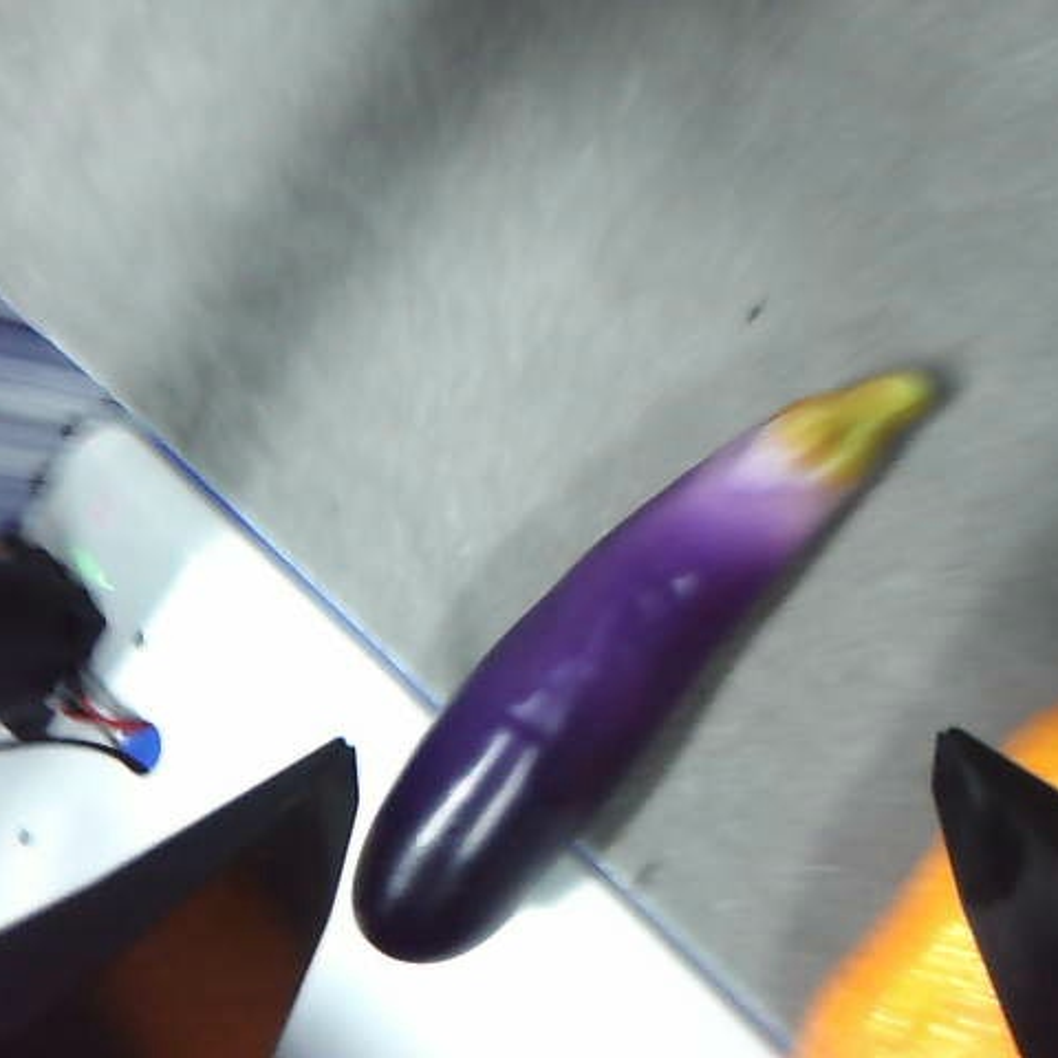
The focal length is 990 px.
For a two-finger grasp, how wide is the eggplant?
43mm
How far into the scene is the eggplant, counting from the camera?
238mm
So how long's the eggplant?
170mm
